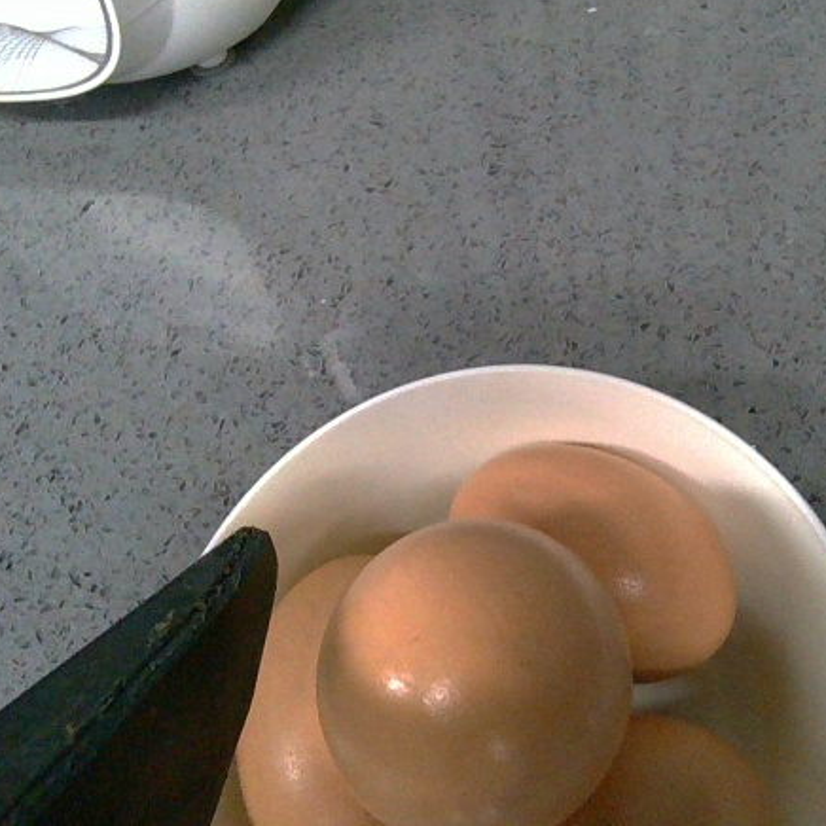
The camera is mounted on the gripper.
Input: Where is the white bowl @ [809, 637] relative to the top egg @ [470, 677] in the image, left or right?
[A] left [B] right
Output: B
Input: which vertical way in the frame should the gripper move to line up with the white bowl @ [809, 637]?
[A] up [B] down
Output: B
